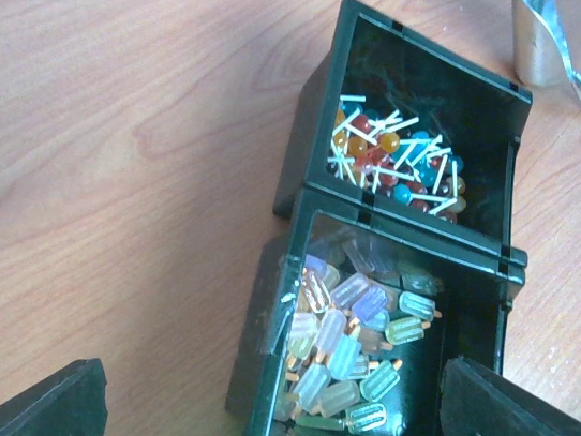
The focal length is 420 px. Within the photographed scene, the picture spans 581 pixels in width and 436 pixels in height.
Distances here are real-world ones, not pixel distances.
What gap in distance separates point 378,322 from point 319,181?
123mm

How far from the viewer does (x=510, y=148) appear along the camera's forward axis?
31.1 cm

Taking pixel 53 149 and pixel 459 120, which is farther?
pixel 459 120

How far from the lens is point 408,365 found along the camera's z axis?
280 millimetres

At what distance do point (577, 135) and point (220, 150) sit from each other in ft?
1.175

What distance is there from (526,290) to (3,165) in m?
0.378

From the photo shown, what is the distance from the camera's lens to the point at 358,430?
0.253 metres

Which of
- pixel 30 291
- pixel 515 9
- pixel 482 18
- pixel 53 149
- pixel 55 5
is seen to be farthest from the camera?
pixel 482 18

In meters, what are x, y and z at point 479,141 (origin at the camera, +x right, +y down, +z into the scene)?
(0.143, -0.057, 0.324)

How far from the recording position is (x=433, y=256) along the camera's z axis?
0.719ft

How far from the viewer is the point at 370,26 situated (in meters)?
0.244

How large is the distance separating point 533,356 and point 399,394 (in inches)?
5.19

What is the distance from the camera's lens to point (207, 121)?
0.893ft

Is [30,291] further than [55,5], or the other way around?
[55,5]

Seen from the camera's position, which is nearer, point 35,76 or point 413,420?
point 35,76

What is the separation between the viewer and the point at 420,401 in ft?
0.908

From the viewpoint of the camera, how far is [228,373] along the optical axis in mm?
237

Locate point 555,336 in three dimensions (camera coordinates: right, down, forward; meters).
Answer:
(0.215, 0.097, 0.343)

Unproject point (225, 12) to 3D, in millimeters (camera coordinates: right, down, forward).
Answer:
(-46, -145, 299)

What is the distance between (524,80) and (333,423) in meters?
0.355

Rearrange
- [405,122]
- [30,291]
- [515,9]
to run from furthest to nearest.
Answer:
[515,9] > [405,122] > [30,291]

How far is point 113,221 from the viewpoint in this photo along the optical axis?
9.22 inches

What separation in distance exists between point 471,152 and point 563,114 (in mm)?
158
